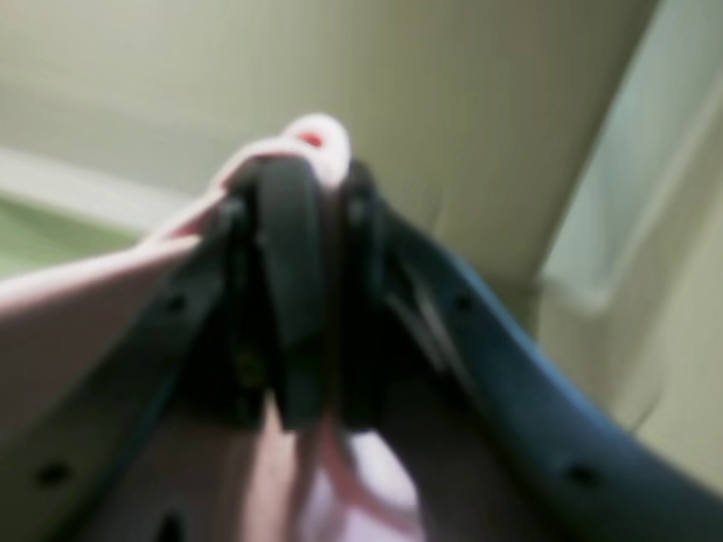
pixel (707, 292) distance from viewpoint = 0.40 m
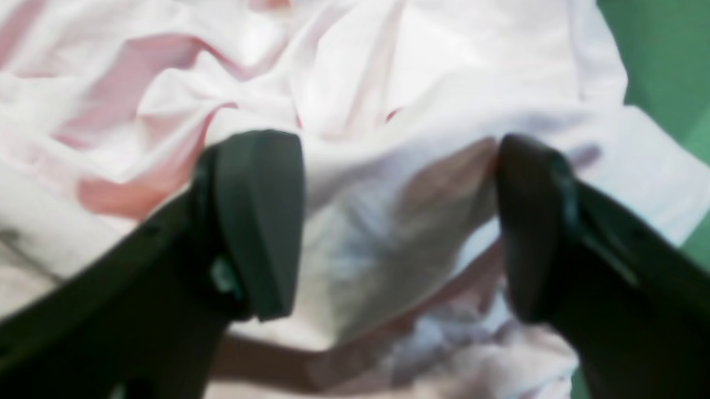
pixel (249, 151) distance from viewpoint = 0.09 m
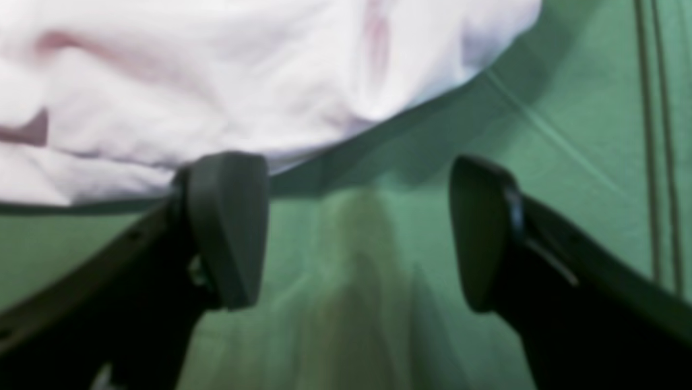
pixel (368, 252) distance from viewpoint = 0.15 m
